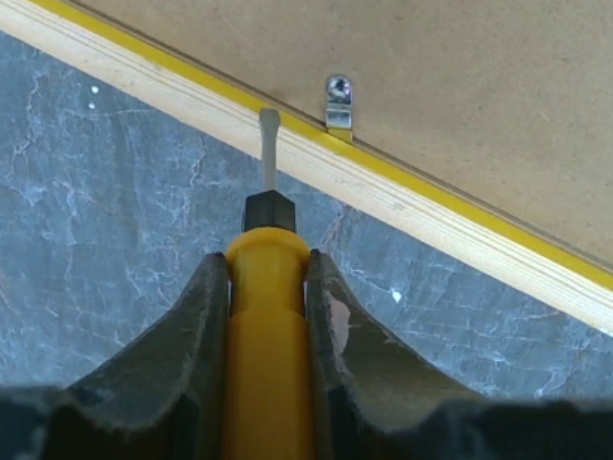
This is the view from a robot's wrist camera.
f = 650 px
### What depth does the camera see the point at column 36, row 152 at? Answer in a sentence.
In camera coordinates, the point at column 36, row 152 has a depth of 25.6 centimeters.

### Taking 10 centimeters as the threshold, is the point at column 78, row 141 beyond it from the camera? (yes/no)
yes

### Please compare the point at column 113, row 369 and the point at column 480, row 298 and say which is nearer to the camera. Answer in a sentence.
Measured from the camera, the closer of the point at column 113, row 369 and the point at column 480, row 298 is the point at column 113, row 369.

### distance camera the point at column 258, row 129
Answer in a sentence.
The distance from the camera to the point at column 258, row 129 is 19.7 centimeters.

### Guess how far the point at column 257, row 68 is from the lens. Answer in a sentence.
The camera depth at the point at column 257, row 68 is 19.3 centimeters.

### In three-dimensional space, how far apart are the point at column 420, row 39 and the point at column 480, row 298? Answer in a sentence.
The segment joining the point at column 420, row 39 and the point at column 480, row 298 has a length of 10.0 centimeters.

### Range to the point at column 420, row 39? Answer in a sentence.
The depth of the point at column 420, row 39 is 17.3 centimeters.

